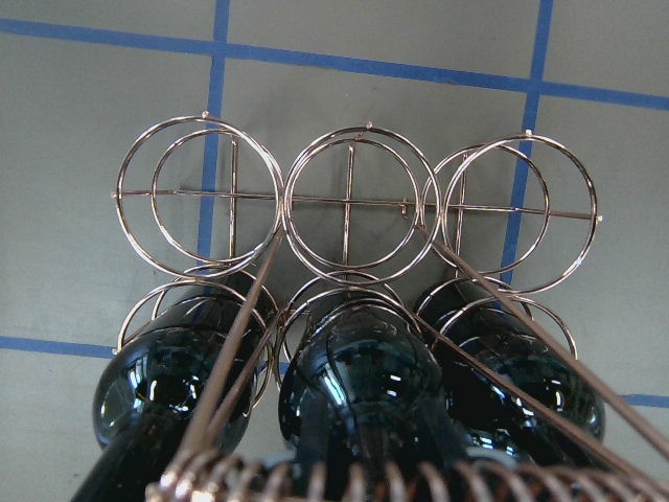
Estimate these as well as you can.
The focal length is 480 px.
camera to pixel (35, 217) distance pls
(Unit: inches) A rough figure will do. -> Pixel (35, 217) sits about 14 inches away.
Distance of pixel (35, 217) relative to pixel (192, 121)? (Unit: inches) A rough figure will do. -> Approximately 6 inches.
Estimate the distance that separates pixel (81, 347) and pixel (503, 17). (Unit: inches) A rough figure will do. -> 16 inches or so.
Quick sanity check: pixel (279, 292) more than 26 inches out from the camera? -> No
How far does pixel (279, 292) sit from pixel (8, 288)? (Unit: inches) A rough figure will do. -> Roughly 8 inches.
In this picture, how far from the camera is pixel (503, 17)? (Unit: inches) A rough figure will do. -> Somewhere near 14 inches.
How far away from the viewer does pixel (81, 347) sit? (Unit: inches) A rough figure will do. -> Looks like 15 inches.
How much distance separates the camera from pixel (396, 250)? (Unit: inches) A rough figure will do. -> Somewhere near 15 inches.
